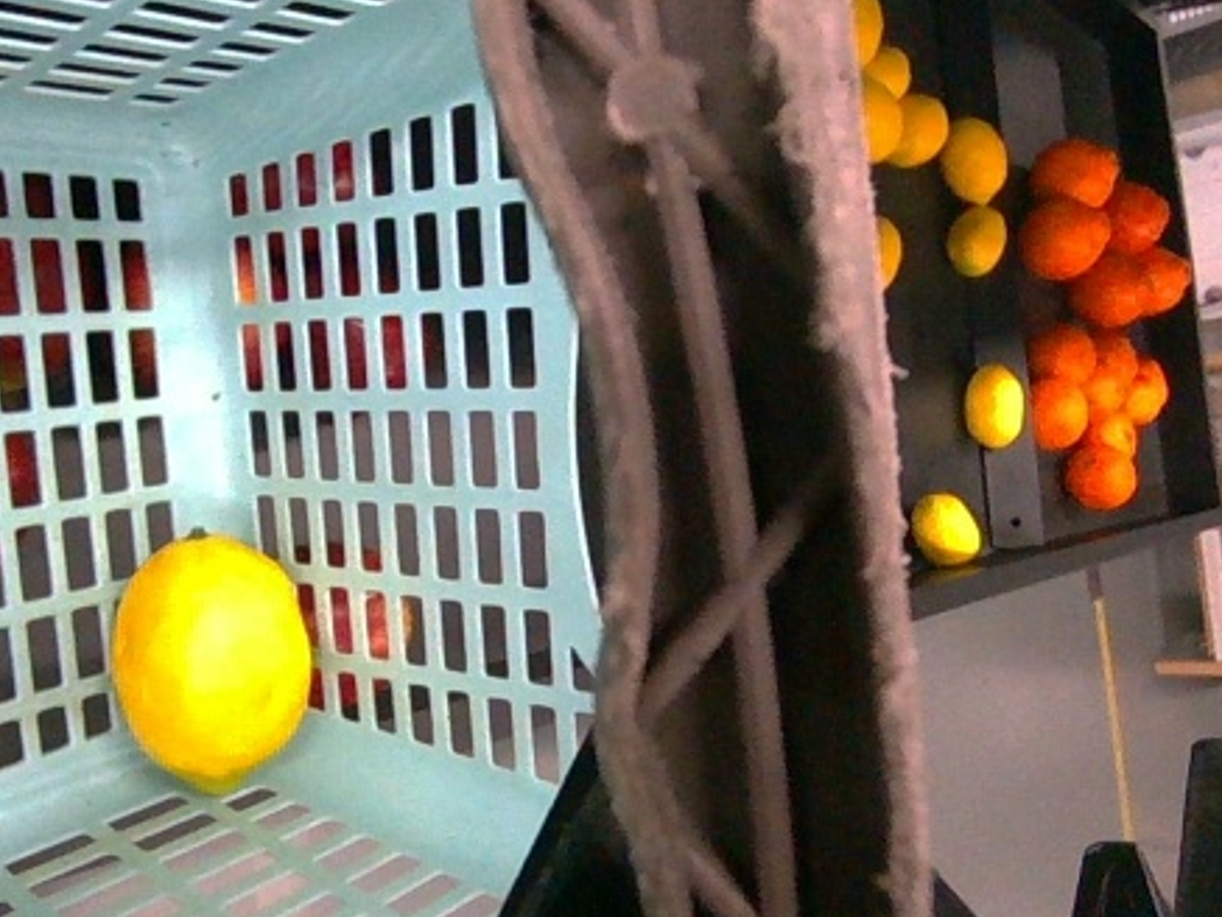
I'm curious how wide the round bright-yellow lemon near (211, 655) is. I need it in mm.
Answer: 59
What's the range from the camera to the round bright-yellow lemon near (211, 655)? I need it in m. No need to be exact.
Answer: 0.27
